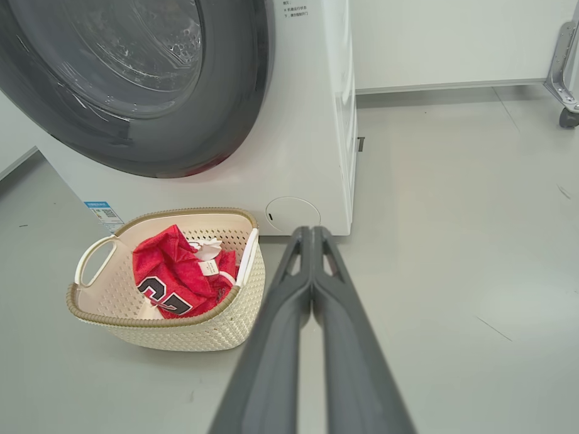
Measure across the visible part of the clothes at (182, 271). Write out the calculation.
Physical span ≈ 13.6 cm
Opposite edges: (150, 300), (212, 245)
Span in the image = √((212 − 150)² + (300 − 245)²) = 83 px
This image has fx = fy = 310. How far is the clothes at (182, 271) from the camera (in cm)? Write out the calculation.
Depth = focal length × physical span / span in the image = 310 × 13.6 / 83 = 50.8 cm
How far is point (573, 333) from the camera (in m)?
0.45
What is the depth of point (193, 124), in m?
0.44
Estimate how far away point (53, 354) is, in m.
0.56
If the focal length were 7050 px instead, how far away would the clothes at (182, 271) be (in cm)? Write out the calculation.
Depth = focal length × physical span / span in the image = 7050 × 13.6 / 83 = 1155.2 cm
